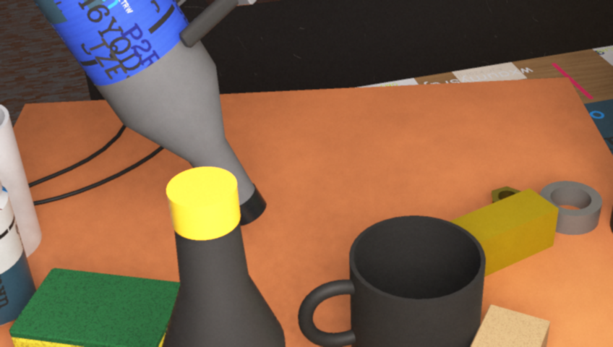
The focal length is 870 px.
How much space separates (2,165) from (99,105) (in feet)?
0.851

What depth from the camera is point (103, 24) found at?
53.6cm

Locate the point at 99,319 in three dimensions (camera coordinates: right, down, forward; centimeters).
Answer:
(-13.8, 9.8, 58.2)

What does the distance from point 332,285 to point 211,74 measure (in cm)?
16.4

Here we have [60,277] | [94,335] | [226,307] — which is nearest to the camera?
[226,307]

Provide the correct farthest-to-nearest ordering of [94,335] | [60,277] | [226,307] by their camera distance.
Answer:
1. [60,277]
2. [94,335]
3. [226,307]

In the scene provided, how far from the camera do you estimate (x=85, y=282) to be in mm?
614

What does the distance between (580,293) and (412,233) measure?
141 mm

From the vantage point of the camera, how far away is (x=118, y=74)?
1.820 ft

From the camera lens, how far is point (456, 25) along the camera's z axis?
1319 mm

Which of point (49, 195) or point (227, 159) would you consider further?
point (49, 195)

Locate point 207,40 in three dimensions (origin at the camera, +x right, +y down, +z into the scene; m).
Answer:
(-0.141, -0.188, 1.232)

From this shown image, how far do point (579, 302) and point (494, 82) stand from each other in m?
0.337

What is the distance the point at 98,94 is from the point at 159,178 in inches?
19.35

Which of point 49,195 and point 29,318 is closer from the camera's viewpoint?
point 29,318

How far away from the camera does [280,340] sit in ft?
1.368

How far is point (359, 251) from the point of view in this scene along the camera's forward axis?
581mm

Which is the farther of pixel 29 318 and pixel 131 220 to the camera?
pixel 131 220

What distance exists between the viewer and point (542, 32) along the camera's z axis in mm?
1364

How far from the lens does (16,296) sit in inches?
24.71

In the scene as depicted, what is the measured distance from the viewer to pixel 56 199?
2.505 feet

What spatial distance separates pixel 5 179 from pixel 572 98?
1.784 ft

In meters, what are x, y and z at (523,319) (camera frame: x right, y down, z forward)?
(0.142, 0.096, 0.570)
